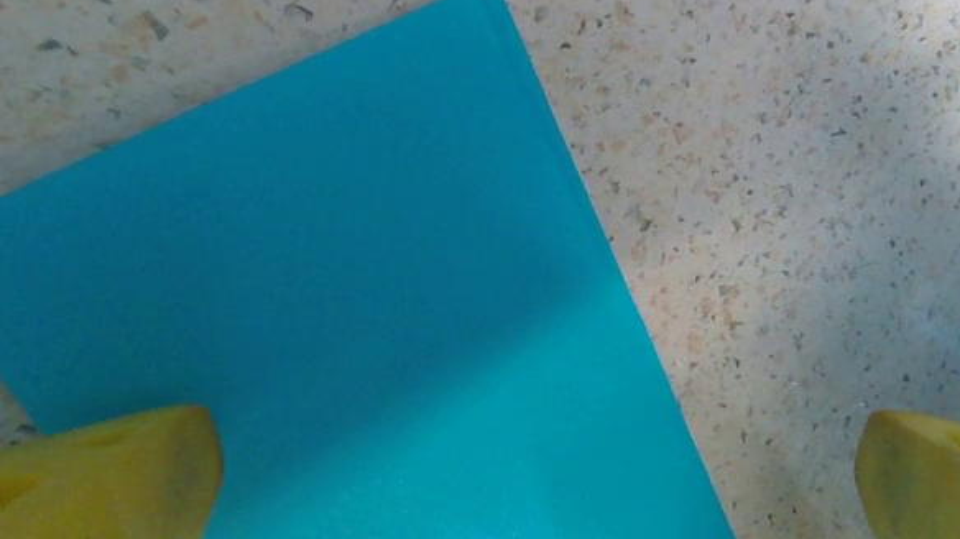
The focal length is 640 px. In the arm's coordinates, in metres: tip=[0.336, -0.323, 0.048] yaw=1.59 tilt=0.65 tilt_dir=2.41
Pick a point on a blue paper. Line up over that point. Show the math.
Blue paper: pixel (329, 359)
Going straight down, the gripper lands at: (453, 384)
Offset right in the picture ≈ -0.023 m
Offset up in the picture ≈ 0.007 m
Picture right, in the arm's axes = (cos(yaw), sin(yaw)) = (cos(1.59), sin(1.59)) = (-0.019, 1.000)
Picture up, in the arm's axes = (-sin(yaw), cos(yaw)) = (-1.000, -0.019)
Move = offset right * picture right + offset up * picture up = -0.023 * (-0.019, 1.000) + 0.007 * (-1.000, -0.019) = (-0.007, -0.023) m
New position = tip + move = (0.336, -0.323) + (-0.007, -0.023) = (0.329, -0.346) m
Distance to move = sqrt((-0.007)^2 + (-0.023)^2) = 0.024 m
Lined up to begin with (within 0.02 m)? 0.024 >= 0.02, so no
